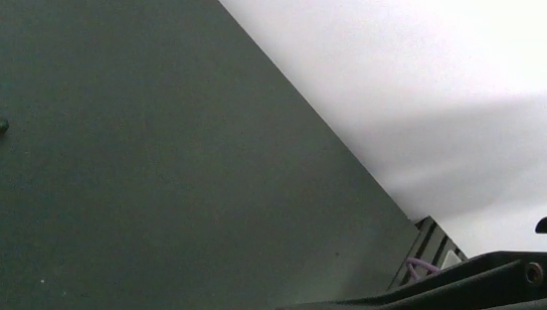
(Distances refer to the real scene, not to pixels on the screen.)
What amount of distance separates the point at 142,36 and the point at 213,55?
4.02 inches

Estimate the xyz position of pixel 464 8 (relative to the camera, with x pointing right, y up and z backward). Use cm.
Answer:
(25.3, 19.4, -57.1)

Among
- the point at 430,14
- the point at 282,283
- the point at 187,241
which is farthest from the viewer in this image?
the point at 430,14

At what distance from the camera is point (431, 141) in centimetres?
65.1

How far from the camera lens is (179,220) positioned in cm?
43.8

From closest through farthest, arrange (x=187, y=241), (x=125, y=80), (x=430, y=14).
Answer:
1. (x=187, y=241)
2. (x=125, y=80)
3. (x=430, y=14)

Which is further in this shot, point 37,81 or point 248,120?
point 248,120

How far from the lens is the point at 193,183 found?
1.561 ft

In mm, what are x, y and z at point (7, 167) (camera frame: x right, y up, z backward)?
(-217, -11, -375)

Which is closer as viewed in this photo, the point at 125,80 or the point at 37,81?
the point at 37,81

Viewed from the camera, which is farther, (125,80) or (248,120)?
(248,120)

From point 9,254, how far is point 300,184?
334mm

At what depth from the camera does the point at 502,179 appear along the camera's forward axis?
0.62 metres

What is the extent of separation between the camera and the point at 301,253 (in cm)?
50.3

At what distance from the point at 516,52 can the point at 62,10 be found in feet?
1.82

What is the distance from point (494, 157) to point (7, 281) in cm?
59.4

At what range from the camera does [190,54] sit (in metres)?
0.61

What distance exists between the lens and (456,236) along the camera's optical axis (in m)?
0.68

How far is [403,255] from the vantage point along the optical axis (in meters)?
0.61

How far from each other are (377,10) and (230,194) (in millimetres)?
347

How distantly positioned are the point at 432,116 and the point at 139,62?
16.16 inches

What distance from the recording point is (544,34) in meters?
0.53

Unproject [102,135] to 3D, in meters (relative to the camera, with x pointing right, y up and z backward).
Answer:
(-0.168, 0.019, -0.448)
